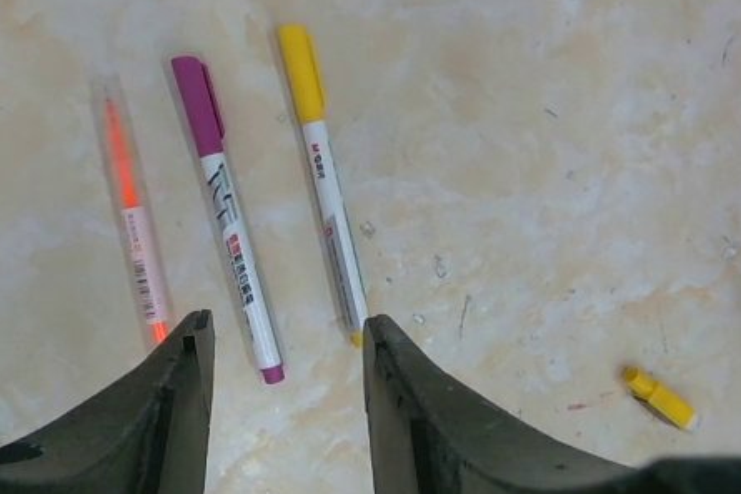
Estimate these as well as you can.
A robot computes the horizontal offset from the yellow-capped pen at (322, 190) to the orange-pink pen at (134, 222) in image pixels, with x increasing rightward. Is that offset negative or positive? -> negative
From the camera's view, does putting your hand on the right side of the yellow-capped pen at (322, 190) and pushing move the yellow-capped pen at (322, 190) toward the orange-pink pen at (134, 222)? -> yes
